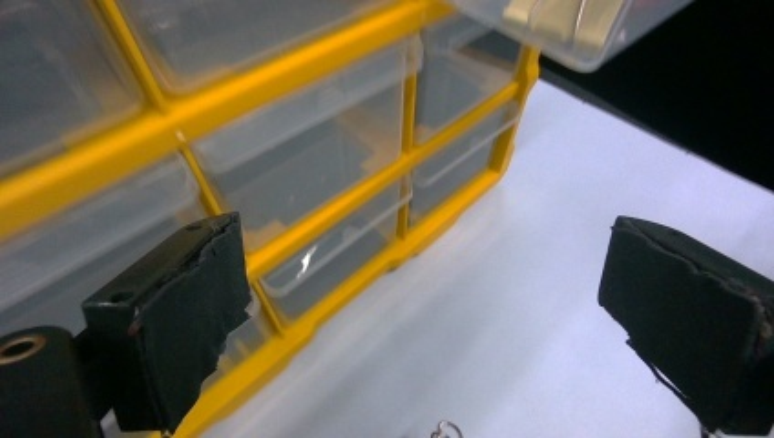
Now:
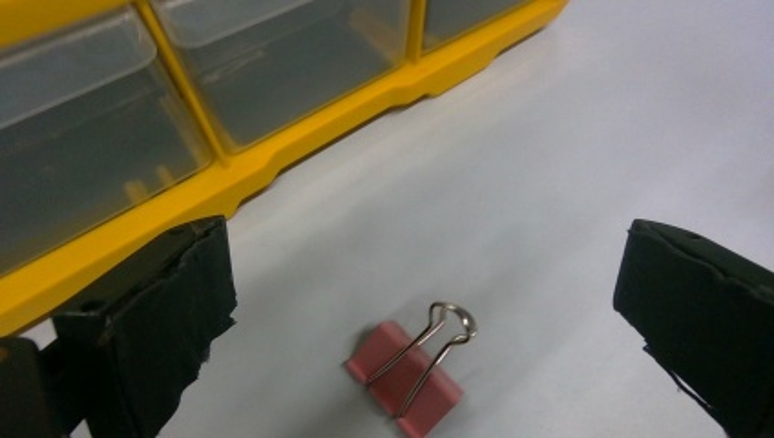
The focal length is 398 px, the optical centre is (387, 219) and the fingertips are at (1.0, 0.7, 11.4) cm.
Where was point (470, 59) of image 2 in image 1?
[443, 226]
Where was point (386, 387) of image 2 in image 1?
out of view
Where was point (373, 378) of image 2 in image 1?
out of view
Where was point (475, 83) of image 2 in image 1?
[446, 239]
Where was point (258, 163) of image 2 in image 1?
[305, 331]
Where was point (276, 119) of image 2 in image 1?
[314, 298]
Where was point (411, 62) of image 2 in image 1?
[401, 239]
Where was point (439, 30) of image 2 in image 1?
[419, 209]
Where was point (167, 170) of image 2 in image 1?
[244, 346]
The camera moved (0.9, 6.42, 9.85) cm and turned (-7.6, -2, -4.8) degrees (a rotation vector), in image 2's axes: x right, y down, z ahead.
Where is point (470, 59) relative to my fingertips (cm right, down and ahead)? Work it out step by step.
Match in image 1: (443, 226)
Lens distortion: small
With the camera's turn undone = (443, 226) rotated by (7.6, 2, 4.8) degrees = (459, 178)
Shift in y = 178 - 59 = 119 px
Pixels from centre = 178 - 219 = -41 px
Depth = (focal length * move down - pixels from centre * move ahead) / shift = (398 * 6.42 - (-41) * 9.85) / 119 = (2555.16 - (-403.85)) / 119 = 2959.01 / 119 = 24.9 cm
Right of the camera = (x - centre x) * depth / focal length = (470 - 387) * 24.9 / 398 = 5.2 cm
Down from the camera = (y - centre y) * depth / focal length = (59 - 219) * 24.9 / 398 = -10.0 cm
Offset = (right, down, depth) - fingertips = (5.2, -10.0, 24.9) - (1.0, 0.7, 11.4) = (4.2, -10.7, 13.5) cm
Is that point where the fingertips would close? no
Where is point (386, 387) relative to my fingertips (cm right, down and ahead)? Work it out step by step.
Match in image 1: out of view, so can't triangulate
Depth by eye ~ 15.7 cm
Right of the camera = (x - centre x) * depth / focal length = (386 - 387) * 15.7 / 398 = 0.0 cm
Down from the camera = (y - centre y) * depth / focal length = (387 - 219) * 15.7 / 398 = 6.6 cm
Offset = (right, down, depth) - fingertips = (0.0, 6.6, 15.7) - (1.0, 0.7, 11.4) = (-1.0, 5.9, 4.3) cm
Is that point where the fingertips would close? no
